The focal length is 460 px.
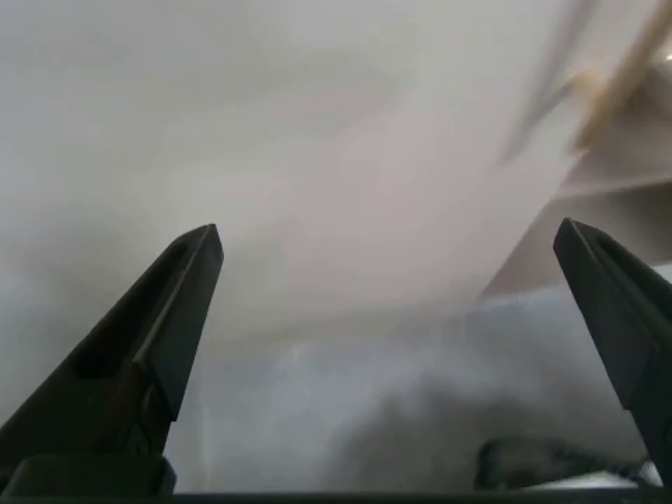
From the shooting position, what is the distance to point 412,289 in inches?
19.68

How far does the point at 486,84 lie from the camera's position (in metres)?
0.233

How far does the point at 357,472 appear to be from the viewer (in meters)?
0.678

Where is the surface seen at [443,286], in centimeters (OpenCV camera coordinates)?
(12.4, 3.9, 52.2)

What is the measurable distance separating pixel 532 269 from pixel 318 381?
370 mm

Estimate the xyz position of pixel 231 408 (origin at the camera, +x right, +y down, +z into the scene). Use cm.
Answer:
(-16.1, 24.3, 71.5)

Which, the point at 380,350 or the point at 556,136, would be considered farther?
the point at 380,350

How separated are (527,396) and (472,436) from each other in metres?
0.109

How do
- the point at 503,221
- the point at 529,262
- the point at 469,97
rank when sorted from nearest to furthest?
the point at 469,97, the point at 503,221, the point at 529,262

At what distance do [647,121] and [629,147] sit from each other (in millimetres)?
42

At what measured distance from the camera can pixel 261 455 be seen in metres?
0.691

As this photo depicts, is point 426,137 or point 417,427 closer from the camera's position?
point 426,137

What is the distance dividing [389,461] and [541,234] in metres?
0.410

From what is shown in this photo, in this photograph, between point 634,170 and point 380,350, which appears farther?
point 380,350

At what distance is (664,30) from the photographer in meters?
0.192

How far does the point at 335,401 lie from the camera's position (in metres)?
0.717

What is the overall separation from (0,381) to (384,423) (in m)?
0.528

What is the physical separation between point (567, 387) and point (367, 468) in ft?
1.126

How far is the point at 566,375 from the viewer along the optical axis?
71.8cm

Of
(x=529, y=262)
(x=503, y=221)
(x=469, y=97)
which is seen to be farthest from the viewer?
(x=529, y=262)

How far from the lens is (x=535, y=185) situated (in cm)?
35.1

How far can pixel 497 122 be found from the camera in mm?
263

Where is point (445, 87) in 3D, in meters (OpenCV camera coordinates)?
(0.055, -0.082, 0.227)
